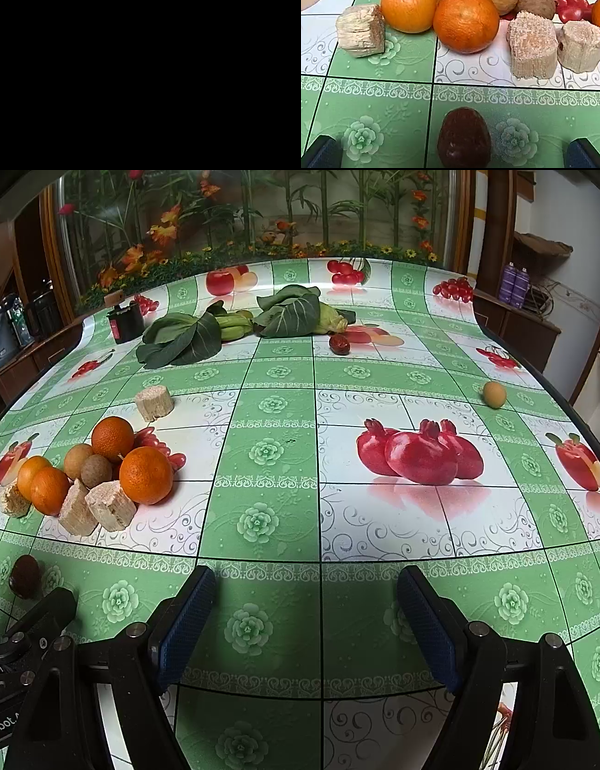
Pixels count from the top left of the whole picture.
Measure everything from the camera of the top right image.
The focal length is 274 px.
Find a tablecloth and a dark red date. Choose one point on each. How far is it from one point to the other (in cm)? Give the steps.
Tablecloth: pixel (377, 124), depth ≈ 12.2 cm
Dark red date: pixel (464, 140), depth ≈ 10.4 cm
Difference across the image ≈ 4.0 cm
Depth difference = 12.2 − 10.4 = 1.8 cm
Straight-line distance = √(difference across the image² + depth difference²) = √(4.0² + 1.8²) = 4.4 cm
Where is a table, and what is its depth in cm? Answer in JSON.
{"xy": [377, 88], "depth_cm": 13.3}
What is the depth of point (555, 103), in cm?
12.9
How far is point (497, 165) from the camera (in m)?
0.111
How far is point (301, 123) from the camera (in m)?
0.120
